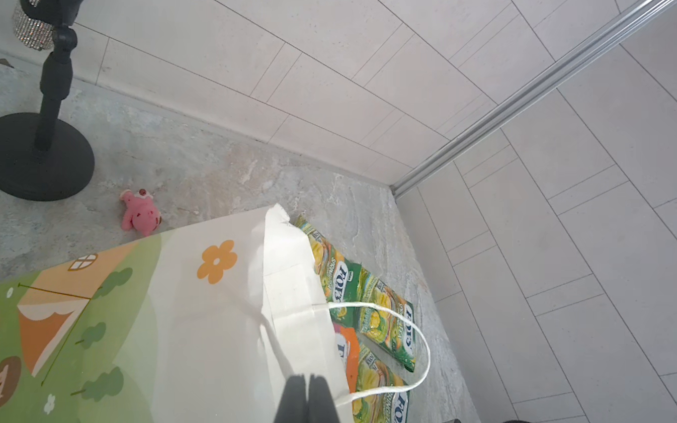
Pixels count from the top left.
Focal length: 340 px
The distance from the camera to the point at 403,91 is 717 mm.
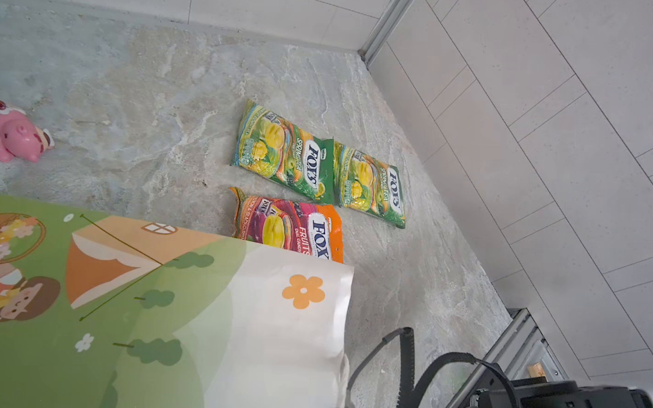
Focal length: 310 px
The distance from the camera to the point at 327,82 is 711 mm.
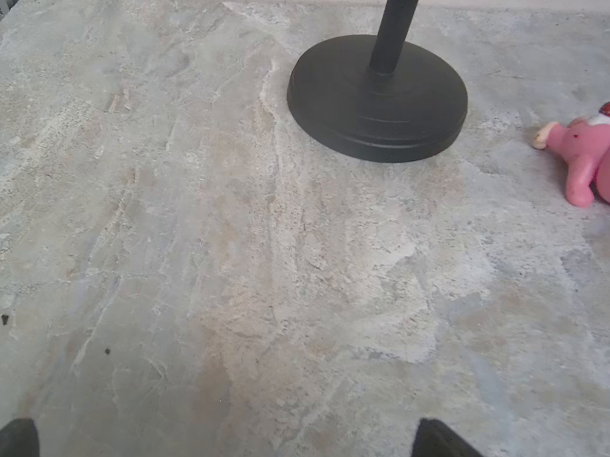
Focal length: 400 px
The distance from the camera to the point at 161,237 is 195 mm.
